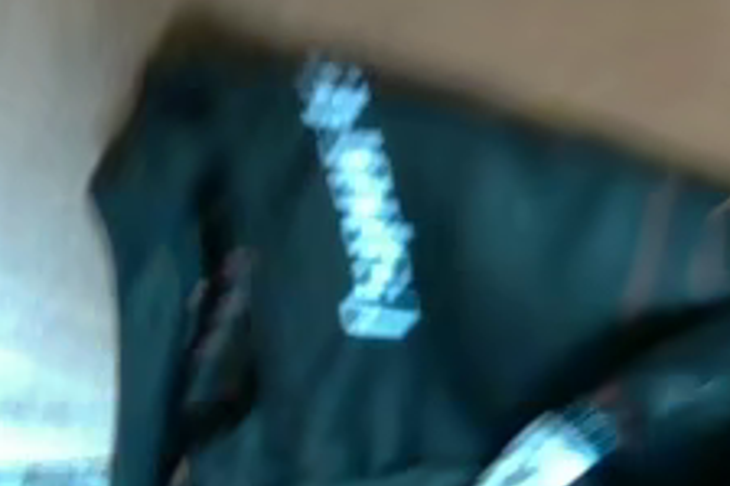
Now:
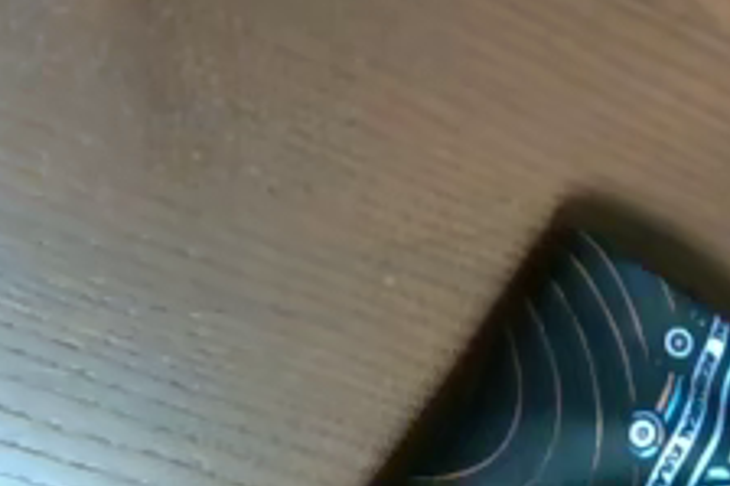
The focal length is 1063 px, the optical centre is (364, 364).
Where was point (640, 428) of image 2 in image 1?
moved
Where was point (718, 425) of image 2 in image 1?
moved
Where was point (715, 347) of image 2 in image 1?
moved
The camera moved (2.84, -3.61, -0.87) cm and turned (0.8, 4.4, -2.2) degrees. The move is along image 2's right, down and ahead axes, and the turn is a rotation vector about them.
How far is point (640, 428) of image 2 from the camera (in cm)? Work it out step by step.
In image 1: it moved, so can't triangulate
Estimated depth ≈ 24.9 cm
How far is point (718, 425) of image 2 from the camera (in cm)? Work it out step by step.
In image 1: it moved, so can't triangulate
Estimated depth ≈ 25.2 cm
